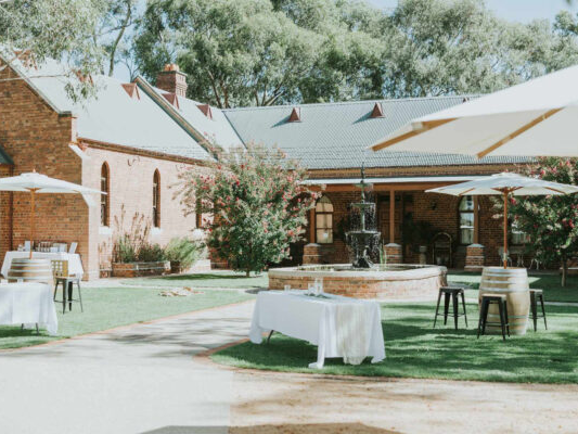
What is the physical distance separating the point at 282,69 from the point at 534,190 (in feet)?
90.8

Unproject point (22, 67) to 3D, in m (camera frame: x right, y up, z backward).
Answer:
(-7.86, 4.39, -19.99)

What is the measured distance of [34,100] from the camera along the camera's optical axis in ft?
65.2

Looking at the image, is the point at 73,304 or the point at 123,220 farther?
the point at 123,220

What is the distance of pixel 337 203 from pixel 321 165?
1.77m

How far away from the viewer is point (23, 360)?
767cm

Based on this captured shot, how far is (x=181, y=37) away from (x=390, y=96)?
12.4 m

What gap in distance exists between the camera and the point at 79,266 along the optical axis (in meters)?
18.5

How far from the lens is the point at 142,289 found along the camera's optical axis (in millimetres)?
16658

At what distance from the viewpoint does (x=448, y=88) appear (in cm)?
3777

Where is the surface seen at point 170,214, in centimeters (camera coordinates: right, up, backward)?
(-423, 10, -2426)

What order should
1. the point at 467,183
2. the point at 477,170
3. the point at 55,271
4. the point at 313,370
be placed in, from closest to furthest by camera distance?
the point at 313,370 → the point at 467,183 → the point at 55,271 → the point at 477,170

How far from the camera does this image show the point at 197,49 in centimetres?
3683

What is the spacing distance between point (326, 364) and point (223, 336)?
94.1 inches

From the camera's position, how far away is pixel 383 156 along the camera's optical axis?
26.2 m

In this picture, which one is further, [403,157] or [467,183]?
[403,157]

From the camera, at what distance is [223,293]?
15764 mm

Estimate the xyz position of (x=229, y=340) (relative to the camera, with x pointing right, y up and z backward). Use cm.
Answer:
(-82, -169, -931)

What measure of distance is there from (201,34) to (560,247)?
24.9 metres

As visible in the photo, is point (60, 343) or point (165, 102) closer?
point (60, 343)

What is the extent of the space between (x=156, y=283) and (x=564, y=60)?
2818cm

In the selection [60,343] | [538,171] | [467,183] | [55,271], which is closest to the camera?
[60,343]

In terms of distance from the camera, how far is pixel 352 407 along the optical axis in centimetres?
569
